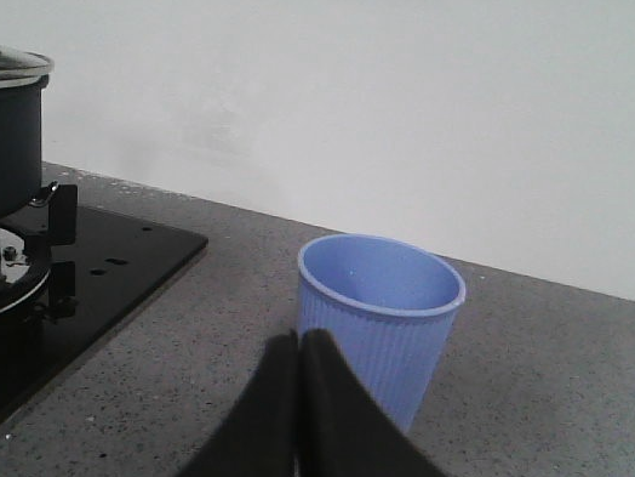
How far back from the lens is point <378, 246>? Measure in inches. 12.7 in
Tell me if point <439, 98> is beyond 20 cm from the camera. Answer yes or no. yes
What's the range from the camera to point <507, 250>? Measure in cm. 56.5 cm
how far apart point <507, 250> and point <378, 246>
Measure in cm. 28.2 cm
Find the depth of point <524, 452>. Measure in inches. 13.6 in
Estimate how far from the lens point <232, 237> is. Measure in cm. 54.8 cm
